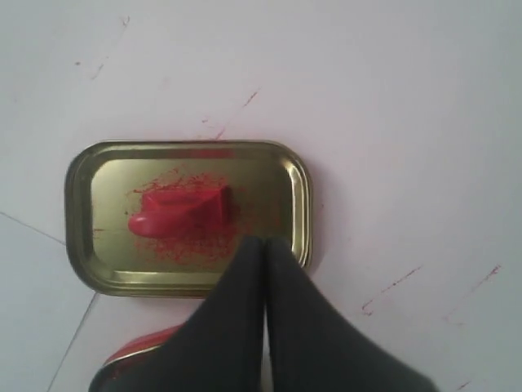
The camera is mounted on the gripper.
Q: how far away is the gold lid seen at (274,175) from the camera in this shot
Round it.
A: Approximately 22 centimeters.
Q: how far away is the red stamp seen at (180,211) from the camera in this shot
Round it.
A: Approximately 22 centimeters.
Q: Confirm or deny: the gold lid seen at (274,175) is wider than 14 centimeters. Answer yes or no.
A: No.
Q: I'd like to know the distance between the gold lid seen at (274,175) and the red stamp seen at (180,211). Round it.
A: Approximately 6 centimeters.
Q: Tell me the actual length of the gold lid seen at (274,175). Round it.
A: Approximately 14 centimeters.
